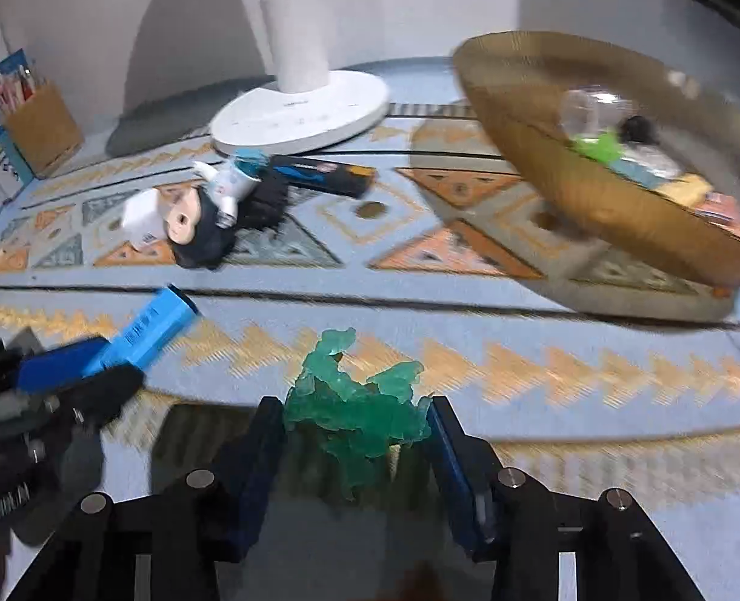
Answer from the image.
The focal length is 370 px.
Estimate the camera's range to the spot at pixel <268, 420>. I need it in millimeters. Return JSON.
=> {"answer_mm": 99}
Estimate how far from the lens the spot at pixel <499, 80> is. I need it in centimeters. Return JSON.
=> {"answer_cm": 22.9}
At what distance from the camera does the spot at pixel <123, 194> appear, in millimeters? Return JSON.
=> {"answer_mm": 267}
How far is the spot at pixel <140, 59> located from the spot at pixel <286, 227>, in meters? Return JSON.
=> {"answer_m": 0.381}
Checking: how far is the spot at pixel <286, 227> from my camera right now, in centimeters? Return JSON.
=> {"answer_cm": 20.6}
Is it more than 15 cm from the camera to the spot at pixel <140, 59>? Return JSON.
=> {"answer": true}
